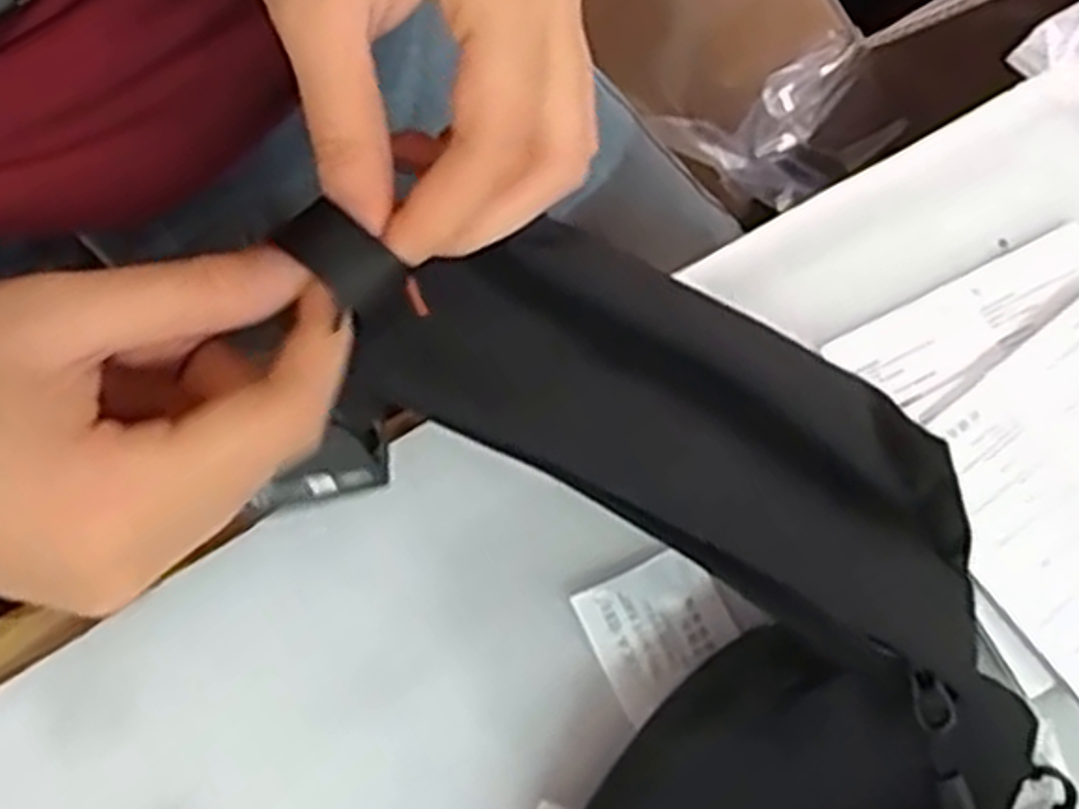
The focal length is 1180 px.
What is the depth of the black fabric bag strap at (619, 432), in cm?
30.8
